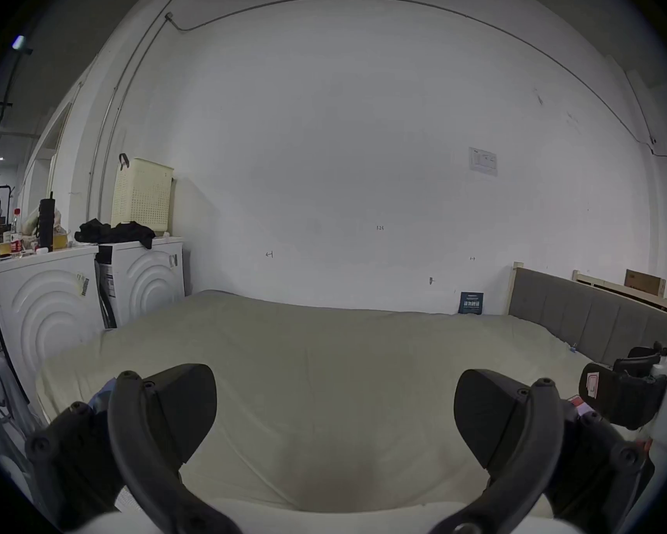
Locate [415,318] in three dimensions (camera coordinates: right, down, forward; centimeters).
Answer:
(42.7, 27.2, 108.6)

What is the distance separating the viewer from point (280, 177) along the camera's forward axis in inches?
48.64

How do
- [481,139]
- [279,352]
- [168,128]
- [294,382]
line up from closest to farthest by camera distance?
[294,382], [279,352], [481,139], [168,128]

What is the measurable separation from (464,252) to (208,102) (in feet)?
6.93

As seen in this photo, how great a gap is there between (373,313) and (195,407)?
1.14 metres

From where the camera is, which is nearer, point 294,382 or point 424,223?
point 294,382

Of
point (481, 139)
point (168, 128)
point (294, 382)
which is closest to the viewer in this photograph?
point (294, 382)

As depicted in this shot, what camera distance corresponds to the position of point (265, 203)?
1264 millimetres

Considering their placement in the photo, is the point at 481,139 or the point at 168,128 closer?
the point at 481,139

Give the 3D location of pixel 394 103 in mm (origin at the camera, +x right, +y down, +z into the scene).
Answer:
(378, -1032, 1105)

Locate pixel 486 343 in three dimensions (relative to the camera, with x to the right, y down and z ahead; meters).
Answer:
(0.659, 0.330, 0.763)

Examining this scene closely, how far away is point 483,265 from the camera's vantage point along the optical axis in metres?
1.19

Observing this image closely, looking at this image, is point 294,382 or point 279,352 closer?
point 294,382

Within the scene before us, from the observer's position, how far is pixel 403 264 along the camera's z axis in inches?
48.75

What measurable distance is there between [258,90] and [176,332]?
155.7cm

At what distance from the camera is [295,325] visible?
933 mm

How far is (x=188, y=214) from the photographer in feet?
4.34

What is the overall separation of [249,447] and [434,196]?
1.38 m

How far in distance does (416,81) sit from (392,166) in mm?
698

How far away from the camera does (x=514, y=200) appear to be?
43.57 inches

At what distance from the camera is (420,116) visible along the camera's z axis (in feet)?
3.61

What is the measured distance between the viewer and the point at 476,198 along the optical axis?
1.14 metres

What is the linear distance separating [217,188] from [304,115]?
0.73 meters
